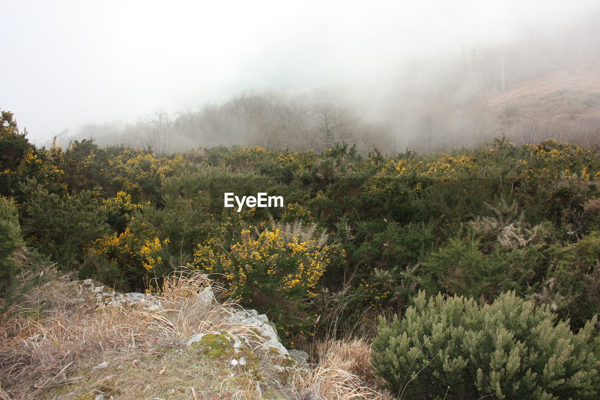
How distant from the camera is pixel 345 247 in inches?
227

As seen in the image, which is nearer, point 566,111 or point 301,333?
point 301,333

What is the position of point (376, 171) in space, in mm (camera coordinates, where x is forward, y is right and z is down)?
(7934, 1791, -661)

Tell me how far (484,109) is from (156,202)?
213 feet

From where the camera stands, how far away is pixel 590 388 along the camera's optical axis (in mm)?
2400

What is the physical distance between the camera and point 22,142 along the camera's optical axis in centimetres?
695

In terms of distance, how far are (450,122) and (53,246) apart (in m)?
63.2

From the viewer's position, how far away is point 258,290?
13.7 feet

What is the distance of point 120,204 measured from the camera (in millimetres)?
7504

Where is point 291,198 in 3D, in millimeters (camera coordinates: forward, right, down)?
(7344, -178, -41)

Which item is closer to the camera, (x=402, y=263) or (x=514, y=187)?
(x=402, y=263)

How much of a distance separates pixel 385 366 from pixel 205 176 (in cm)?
542

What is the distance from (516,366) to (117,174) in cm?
954

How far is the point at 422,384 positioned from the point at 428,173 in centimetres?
573

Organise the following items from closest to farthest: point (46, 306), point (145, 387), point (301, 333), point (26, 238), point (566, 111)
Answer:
point (145, 387) < point (46, 306) < point (301, 333) < point (26, 238) < point (566, 111)

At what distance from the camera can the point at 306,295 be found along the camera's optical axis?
188 inches

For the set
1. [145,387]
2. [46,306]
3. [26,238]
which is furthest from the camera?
[26,238]

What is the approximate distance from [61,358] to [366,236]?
4601 millimetres

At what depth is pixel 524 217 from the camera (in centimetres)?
523

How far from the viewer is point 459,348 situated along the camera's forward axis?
108 inches

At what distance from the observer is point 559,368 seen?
239cm

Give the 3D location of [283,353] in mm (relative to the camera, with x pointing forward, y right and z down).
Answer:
(3072, -147, 1400)

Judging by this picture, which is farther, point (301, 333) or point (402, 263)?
point (402, 263)
